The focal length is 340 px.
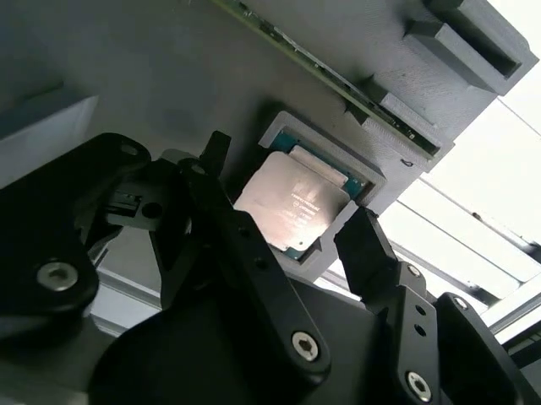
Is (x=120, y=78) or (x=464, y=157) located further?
(x=464, y=157)

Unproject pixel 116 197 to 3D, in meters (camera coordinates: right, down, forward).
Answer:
(-0.044, -0.001, 0.096)

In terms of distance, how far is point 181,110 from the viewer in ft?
0.478

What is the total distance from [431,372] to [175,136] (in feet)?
0.426

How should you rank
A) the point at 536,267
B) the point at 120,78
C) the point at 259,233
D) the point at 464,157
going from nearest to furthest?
the point at 259,233
the point at 120,78
the point at 464,157
the point at 536,267

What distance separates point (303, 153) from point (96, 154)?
0.263ft

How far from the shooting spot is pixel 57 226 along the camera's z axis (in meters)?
0.066

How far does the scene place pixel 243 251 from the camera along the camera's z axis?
0.079m

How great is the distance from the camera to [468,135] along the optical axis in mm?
156

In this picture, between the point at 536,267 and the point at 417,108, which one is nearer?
the point at 417,108

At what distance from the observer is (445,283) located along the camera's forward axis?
20.3 centimetres

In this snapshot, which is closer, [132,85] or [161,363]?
[161,363]

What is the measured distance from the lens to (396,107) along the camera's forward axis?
12.2cm

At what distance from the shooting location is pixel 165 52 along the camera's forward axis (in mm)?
134

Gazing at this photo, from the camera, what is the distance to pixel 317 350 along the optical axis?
6.3cm

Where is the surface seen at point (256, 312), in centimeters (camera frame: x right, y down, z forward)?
(-0.2, 2.2, 6.5)

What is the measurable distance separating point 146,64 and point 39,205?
0.290ft

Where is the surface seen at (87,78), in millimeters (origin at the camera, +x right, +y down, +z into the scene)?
(-76, -52, 139)

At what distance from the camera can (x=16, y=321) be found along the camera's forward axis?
5.0 centimetres

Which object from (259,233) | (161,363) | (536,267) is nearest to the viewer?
(161,363)

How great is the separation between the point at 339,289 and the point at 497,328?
11.5cm

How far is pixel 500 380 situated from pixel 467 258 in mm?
127

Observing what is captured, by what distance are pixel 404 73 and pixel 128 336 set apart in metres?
0.136
